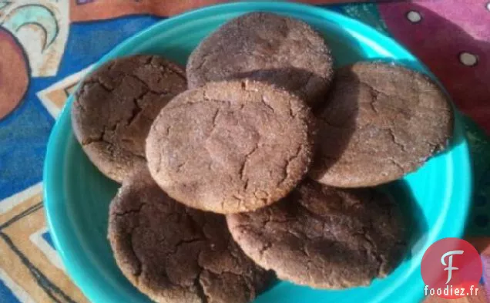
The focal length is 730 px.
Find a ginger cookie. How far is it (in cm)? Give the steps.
Location: (323, 237)
Opposite edges: (231, 233), (404, 237)
Size in the image = √((404 − 231)² + (237 − 233)²) = 173 px
Actual size ≈ 7.2 cm
Distance = focal length × actual size / size in the image = 730 × 7.2 / 173 = 30.4 cm
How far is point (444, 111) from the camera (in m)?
0.319
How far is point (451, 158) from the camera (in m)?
0.324
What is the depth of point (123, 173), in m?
0.329
